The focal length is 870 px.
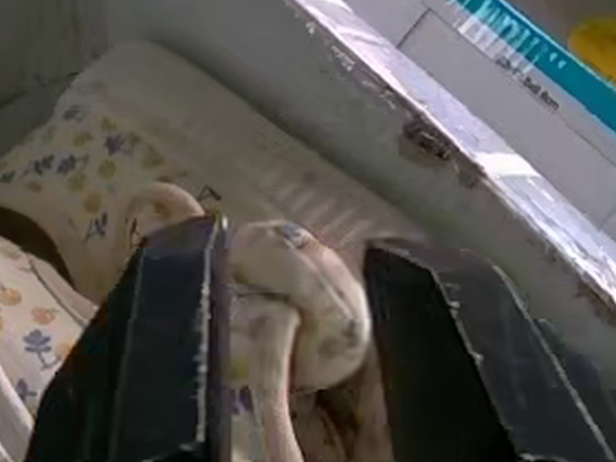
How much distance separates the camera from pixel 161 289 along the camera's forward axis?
0.080 m

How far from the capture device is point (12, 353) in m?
0.160

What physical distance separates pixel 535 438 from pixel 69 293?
0.442ft

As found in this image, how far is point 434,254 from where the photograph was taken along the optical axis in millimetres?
93

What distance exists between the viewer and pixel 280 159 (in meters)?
0.205

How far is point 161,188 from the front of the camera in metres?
0.195

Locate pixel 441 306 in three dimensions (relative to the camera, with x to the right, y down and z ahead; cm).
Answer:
(1.2, 0.7, 8.1)

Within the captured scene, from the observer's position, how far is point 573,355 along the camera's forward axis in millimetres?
77

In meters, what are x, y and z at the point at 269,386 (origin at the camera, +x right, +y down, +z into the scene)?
(-0.007, 0.027, 0.155)

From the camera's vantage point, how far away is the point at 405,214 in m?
0.200

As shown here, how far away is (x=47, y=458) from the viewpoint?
0.066 m

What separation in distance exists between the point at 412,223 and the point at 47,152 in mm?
89

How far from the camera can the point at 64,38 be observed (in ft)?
0.809

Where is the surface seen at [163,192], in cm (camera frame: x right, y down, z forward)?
(-3.2, -0.9, 19.2)

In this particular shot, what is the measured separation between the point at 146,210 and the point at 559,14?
22.4 cm

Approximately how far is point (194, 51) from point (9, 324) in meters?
0.091

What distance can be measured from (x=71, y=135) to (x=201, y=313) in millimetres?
144
